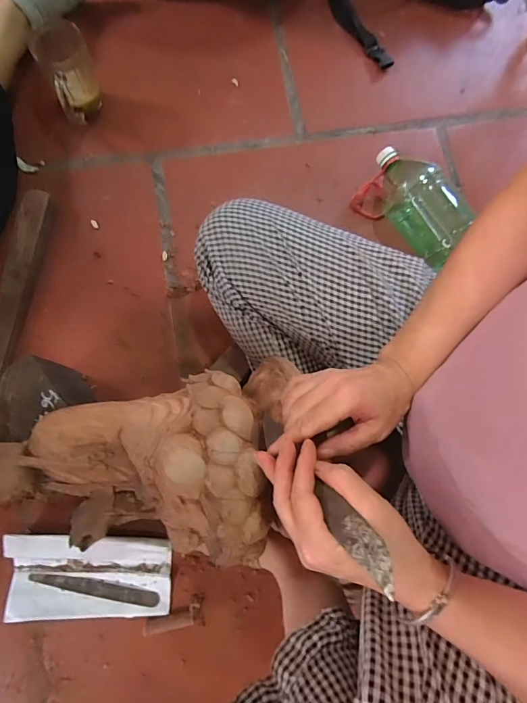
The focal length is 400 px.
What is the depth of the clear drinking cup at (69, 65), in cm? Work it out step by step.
Opposite edges: (46, 26), (95, 113)
Physical span ~ 15.4 cm
Apparent span = sqrt((95 - 46)**2 + (113 - 26)**2) = 100 px
Depth = focal length * physical span / apparent span = 400 * 15.4 / 100 = 61.6 cm
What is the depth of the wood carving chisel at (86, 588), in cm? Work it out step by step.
Opposite edges: (29, 574), (159, 601)
Physical span ~ 18.1 cm
Apparent span = sqrt((159 - 29)**2 + (601 - 574)**2) = 133 px
Depth = focal length * physical span / apparent span = 400 * 18.1 / 133 = 54.4 cm
